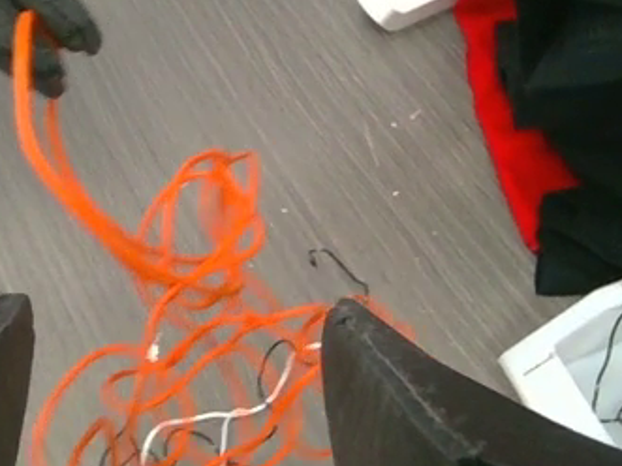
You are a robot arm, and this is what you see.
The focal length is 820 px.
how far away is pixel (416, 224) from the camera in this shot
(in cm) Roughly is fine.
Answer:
53
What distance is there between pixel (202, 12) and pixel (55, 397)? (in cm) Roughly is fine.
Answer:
32
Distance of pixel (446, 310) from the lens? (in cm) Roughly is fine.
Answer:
50
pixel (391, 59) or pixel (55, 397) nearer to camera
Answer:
pixel (55, 397)
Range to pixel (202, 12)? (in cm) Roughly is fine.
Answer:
62
